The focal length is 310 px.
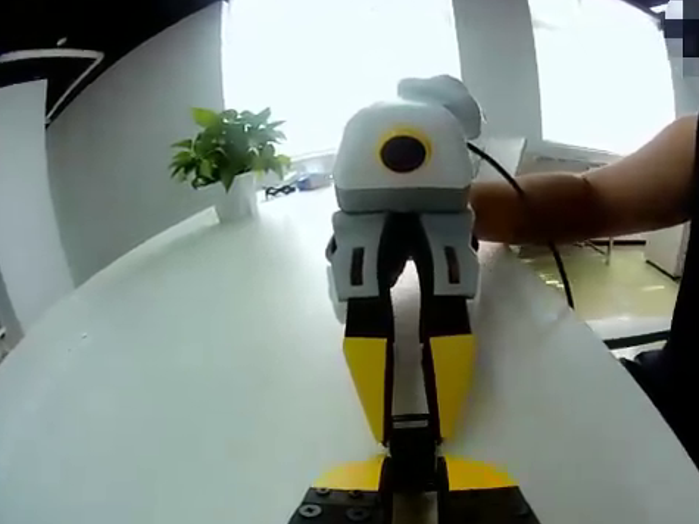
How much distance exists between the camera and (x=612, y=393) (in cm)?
11.5

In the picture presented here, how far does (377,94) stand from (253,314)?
7.064ft

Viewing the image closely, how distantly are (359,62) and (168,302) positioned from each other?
2.171 meters

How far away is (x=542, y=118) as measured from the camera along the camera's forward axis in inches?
72.85

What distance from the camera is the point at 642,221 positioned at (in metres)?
0.246

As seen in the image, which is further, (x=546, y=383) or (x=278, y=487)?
(x=546, y=383)

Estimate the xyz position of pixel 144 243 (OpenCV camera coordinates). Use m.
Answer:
(-0.785, -0.103, 1.003)

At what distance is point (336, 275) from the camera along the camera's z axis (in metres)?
0.165

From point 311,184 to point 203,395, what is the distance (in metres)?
1.104

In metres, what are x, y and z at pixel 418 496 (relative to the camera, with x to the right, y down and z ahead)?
(0.025, 0.095, 0.099)

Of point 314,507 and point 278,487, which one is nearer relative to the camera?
point 314,507

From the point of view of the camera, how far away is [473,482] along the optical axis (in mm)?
71

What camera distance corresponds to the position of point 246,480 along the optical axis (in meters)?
0.121

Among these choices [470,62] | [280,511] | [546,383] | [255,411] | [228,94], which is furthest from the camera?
[228,94]

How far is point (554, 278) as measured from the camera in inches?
67.49

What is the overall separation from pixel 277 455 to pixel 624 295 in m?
2.150

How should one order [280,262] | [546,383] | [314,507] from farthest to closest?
[280,262] > [546,383] > [314,507]

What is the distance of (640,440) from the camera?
81mm

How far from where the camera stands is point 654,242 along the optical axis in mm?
1613

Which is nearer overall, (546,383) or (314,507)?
(314,507)

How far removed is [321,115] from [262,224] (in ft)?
5.597

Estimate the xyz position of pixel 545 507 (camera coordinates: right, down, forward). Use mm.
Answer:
(75, 97, 77)
